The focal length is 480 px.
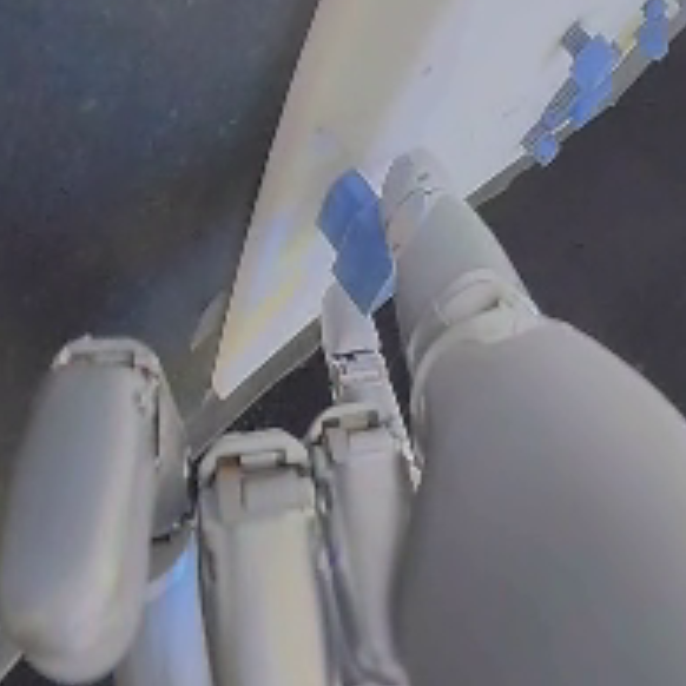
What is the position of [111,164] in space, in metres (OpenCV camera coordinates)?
(-0.036, -0.022, 0.070)

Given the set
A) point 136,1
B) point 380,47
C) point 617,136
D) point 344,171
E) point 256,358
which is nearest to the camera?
point 136,1

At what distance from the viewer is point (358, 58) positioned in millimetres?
80

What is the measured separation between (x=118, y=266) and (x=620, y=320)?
116.3 centimetres

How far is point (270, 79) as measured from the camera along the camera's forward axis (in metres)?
0.083

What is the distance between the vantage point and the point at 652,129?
850mm

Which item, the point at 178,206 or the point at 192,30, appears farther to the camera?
the point at 178,206

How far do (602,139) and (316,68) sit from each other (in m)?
1.049

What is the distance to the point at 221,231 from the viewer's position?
11.1 cm

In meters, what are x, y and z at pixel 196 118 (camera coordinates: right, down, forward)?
(-0.025, -0.029, 0.077)

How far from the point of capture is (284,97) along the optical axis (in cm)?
9.0

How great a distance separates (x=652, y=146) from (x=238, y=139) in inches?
42.47

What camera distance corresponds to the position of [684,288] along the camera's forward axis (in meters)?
0.920

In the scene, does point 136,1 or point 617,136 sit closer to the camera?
point 136,1

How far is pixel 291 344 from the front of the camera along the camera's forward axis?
252 millimetres

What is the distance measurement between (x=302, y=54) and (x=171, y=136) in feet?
0.085

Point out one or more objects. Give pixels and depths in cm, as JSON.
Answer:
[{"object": "peg", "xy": [355, 235], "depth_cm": 12.1}]

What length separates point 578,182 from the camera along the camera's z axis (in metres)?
0.959
